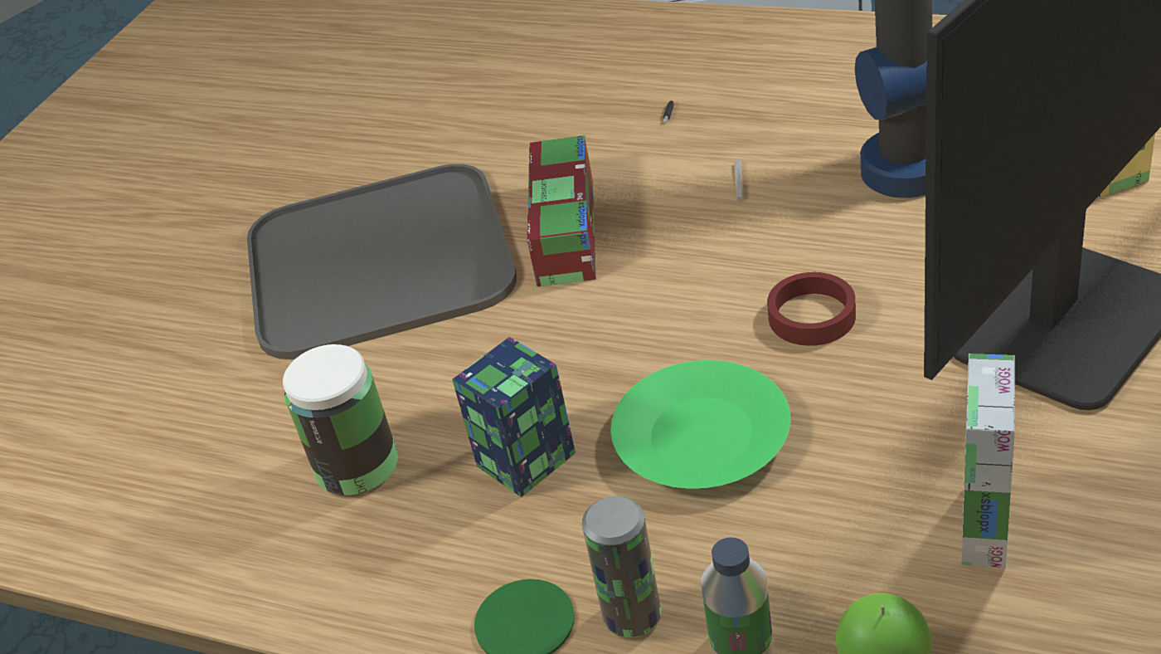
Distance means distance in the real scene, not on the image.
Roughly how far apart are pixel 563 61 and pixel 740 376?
2.390 feet

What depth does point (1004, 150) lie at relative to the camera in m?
1.195

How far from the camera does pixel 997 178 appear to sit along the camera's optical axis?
1204 millimetres

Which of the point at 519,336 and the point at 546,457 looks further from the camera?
the point at 519,336

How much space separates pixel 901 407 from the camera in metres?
1.433

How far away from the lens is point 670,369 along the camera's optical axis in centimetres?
149.6

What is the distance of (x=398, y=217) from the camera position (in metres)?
1.805

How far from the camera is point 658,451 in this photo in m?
1.433

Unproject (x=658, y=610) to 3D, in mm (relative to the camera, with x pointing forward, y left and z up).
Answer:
(1268, -68, -249)

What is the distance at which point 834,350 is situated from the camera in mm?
1510

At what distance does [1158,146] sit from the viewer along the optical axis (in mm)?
1688

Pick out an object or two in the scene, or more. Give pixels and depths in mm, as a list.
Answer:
- jar (340, 419): 1382 mm

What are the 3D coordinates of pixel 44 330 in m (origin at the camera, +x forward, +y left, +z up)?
(1.742, 0.648, -0.005)

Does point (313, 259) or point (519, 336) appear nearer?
point (519, 336)

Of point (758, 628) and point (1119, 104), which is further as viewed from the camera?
point (1119, 104)

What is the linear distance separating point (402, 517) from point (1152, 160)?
0.953 meters

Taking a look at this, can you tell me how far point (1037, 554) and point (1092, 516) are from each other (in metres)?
0.069

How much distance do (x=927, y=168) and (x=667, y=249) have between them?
0.592 m
